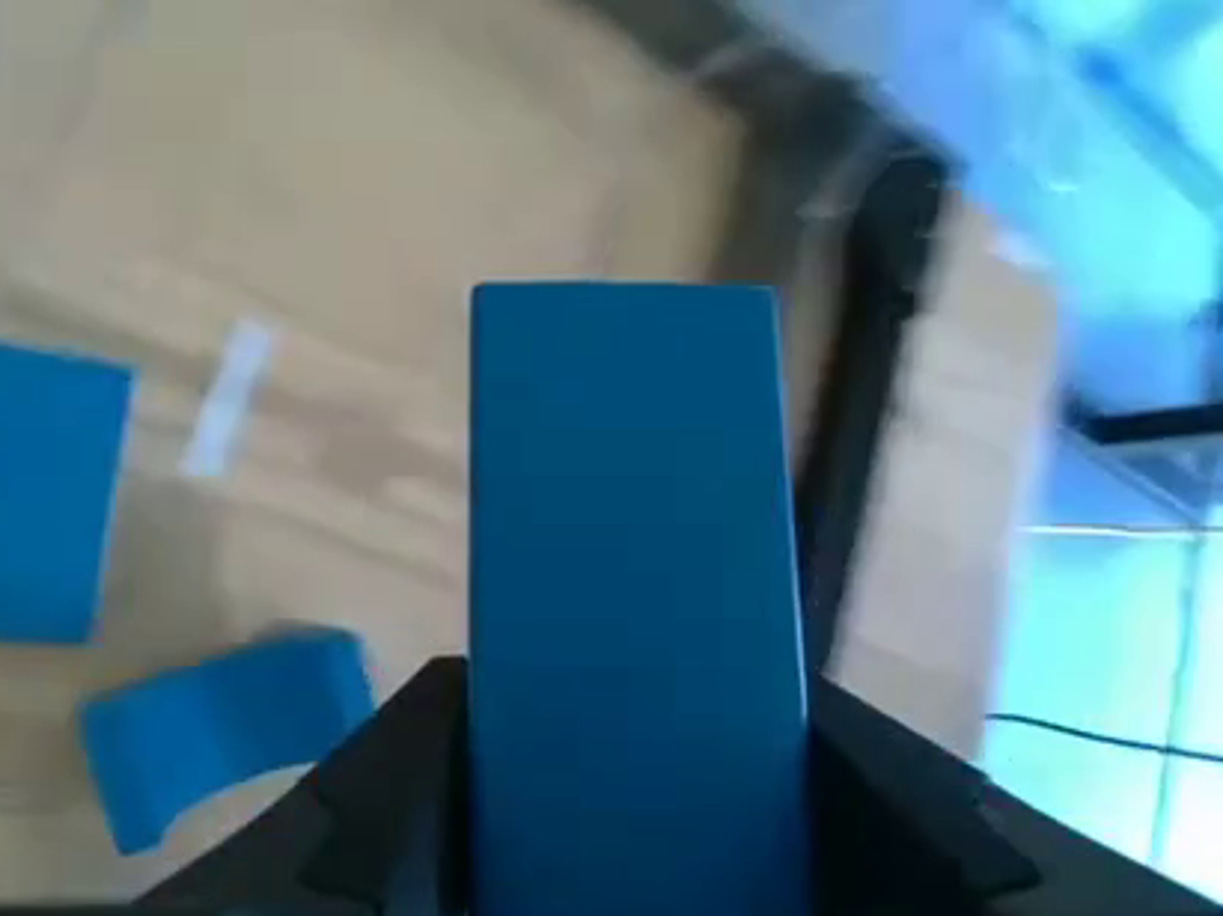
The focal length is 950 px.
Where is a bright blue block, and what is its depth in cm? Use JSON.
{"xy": [245, 715], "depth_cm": 21.5}
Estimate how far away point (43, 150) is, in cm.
21.7
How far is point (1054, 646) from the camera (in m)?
1.44
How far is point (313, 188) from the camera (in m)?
0.24
